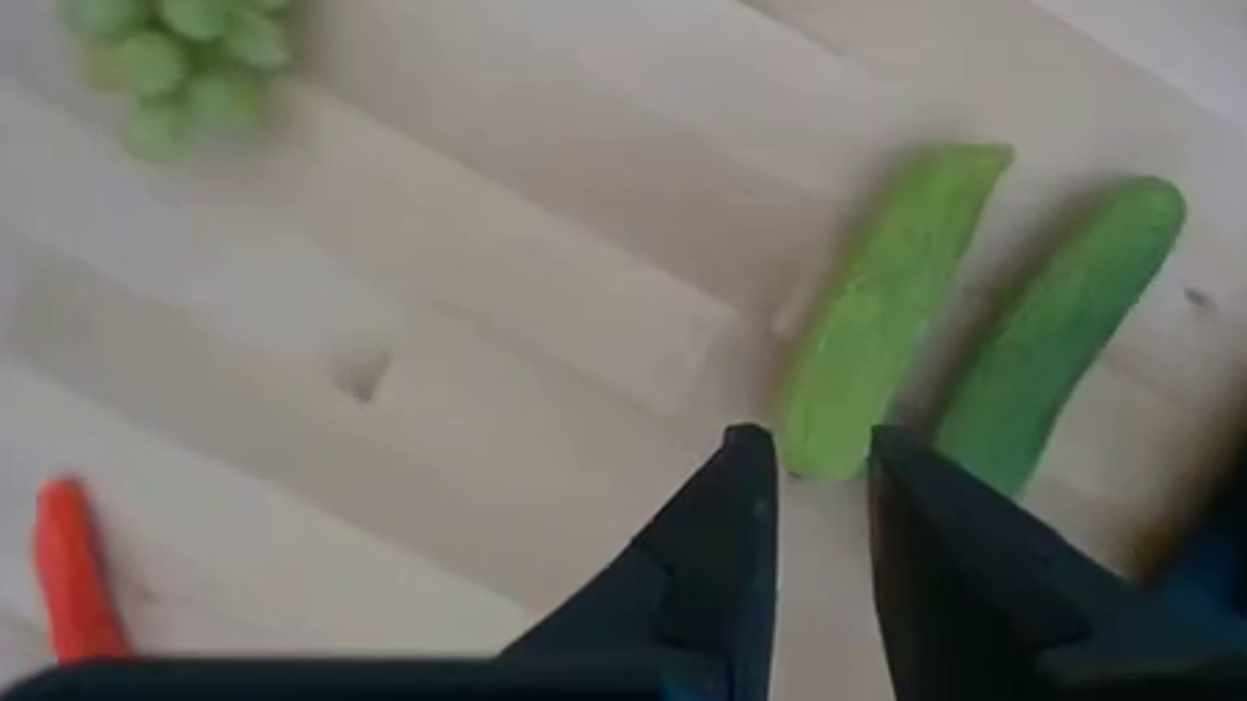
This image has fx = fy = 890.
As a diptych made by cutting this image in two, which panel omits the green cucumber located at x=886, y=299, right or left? Left
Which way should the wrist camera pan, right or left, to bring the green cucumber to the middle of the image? Right
